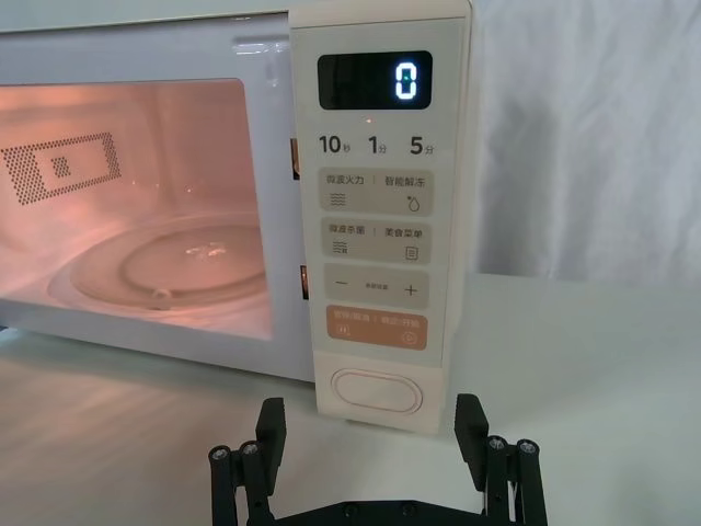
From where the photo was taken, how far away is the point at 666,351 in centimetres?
36.5

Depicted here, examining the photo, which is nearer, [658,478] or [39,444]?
[658,478]

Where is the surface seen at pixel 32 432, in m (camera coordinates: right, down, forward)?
(-0.219, 0.115, 0.296)

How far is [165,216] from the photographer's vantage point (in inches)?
22.15

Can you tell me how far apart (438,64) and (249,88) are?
0.092 m

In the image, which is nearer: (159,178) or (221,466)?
(221,466)

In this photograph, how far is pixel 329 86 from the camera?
0.655ft

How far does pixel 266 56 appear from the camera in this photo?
0.202 meters

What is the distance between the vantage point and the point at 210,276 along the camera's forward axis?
0.401 metres

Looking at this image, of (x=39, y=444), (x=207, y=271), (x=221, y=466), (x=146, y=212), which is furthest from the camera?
(x=146, y=212)

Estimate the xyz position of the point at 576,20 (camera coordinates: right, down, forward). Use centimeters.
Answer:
(24.2, -26.2, 45.5)

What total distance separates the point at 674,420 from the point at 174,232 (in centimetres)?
50.1

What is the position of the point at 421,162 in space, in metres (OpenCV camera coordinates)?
(0.034, -0.048, 0.202)

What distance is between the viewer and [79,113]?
0.455 meters

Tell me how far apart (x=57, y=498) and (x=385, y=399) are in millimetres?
200

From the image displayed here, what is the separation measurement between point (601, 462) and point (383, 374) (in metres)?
0.148

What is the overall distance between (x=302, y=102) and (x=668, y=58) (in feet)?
1.482

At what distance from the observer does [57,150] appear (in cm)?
43.5

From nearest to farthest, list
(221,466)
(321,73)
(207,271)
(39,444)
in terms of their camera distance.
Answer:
(221,466), (321,73), (39,444), (207,271)

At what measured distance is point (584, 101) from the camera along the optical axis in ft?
1.577

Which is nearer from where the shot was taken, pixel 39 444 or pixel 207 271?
pixel 39 444

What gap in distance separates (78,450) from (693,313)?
0.538 meters

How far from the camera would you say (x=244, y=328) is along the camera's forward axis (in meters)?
0.321
